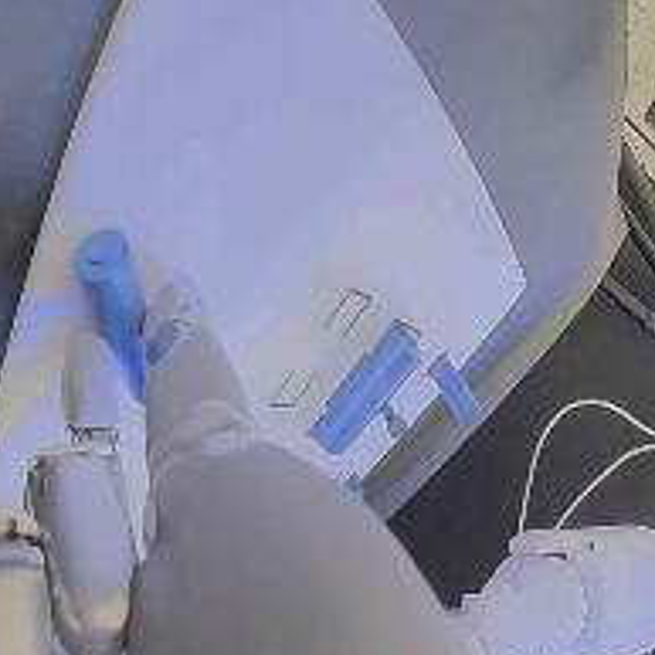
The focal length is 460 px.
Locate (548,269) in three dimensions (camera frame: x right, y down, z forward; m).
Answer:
(0.212, -0.052, 0.435)

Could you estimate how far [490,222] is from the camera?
27.3 cm

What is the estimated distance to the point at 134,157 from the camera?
0.338 feet

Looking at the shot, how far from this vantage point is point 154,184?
112 millimetres

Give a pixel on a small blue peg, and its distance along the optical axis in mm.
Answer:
(113, 296), 108 mm

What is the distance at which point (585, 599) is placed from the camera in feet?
1.208

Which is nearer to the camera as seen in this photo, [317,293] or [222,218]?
[222,218]

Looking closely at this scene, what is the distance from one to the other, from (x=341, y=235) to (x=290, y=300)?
0.028 m

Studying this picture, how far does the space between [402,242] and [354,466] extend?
0.208m

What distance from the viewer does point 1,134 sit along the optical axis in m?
0.078

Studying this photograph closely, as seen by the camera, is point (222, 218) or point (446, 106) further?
point (446, 106)

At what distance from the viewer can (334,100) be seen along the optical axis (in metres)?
0.138

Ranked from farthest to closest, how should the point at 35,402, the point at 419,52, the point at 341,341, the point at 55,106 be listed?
1. the point at 341,341
2. the point at 419,52
3. the point at 35,402
4. the point at 55,106

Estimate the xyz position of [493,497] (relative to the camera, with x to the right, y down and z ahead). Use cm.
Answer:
(30.3, 22.1, 78.0)

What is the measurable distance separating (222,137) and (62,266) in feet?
0.163

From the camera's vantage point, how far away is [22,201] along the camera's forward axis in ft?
0.296

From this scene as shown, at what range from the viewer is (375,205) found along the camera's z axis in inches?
7.27

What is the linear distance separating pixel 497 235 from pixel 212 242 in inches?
8.23
